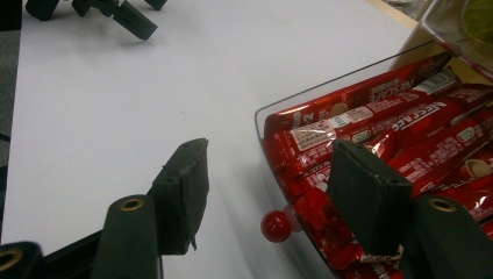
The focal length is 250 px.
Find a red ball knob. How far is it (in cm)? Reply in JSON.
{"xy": [274, 226], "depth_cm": 13.5}
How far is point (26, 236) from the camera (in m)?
0.156
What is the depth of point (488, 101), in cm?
15.3
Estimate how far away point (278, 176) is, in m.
0.151
